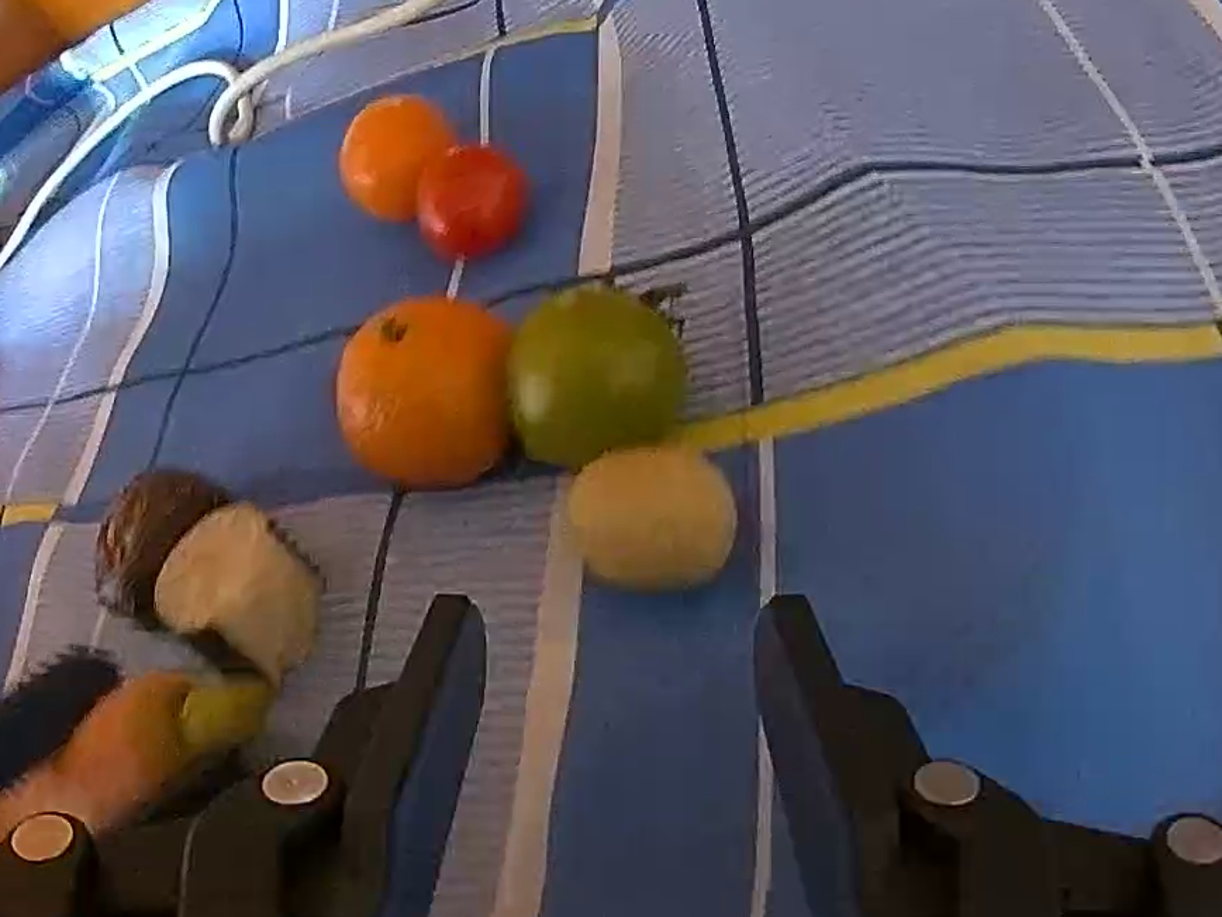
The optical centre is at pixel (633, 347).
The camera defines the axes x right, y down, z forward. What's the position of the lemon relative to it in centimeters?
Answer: [0.6, 2.1, 13.6]
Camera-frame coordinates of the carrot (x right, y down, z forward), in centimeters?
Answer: [-9.0, 6.5, 12.7]
